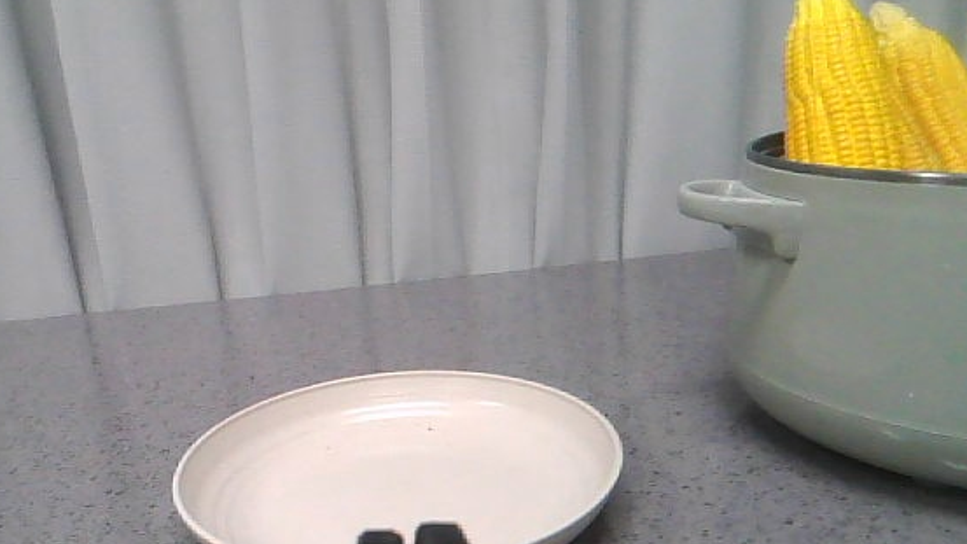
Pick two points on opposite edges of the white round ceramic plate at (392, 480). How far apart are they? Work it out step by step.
Actual size ≈ 18.7 cm
Edges: (176, 504), (621, 455)
Apparent size = √((621 - 176)² + (504 - 455)²) = 448 px
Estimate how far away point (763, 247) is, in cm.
39.0
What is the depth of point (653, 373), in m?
0.527
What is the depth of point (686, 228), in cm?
80.8
